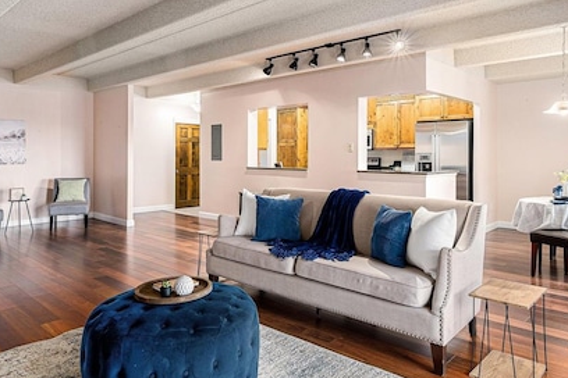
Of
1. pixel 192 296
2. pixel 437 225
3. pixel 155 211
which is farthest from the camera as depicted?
pixel 155 211

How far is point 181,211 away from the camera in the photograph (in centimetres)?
936

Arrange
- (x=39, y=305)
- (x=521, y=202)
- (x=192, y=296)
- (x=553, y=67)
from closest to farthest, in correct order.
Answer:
(x=192, y=296) → (x=39, y=305) → (x=521, y=202) → (x=553, y=67)

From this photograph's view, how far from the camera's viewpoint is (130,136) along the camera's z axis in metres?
7.67

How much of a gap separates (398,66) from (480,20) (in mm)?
1381

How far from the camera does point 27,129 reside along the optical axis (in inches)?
309

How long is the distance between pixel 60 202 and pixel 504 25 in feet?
22.7

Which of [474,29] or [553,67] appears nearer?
[474,29]

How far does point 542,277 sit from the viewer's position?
14.7ft

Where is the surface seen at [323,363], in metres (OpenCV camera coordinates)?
(0.24, 1.02, 2.66)

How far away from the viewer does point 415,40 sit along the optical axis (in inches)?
189

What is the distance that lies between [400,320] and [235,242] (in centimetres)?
163

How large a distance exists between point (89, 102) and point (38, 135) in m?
1.14

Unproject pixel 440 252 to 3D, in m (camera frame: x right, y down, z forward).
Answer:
(0.95, 0.38, 2.67)

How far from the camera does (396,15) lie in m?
3.59

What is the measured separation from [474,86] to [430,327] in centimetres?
492

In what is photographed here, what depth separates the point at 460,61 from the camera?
585cm

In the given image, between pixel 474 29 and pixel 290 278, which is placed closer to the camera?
pixel 290 278

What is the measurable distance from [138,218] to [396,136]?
5.08 meters

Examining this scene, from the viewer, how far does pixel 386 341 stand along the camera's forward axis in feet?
9.84

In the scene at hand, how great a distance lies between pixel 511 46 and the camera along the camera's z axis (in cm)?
534

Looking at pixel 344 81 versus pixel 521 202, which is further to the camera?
pixel 344 81

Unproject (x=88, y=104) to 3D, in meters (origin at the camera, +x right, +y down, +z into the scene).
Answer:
(-3.80, -1.66, 8.60)
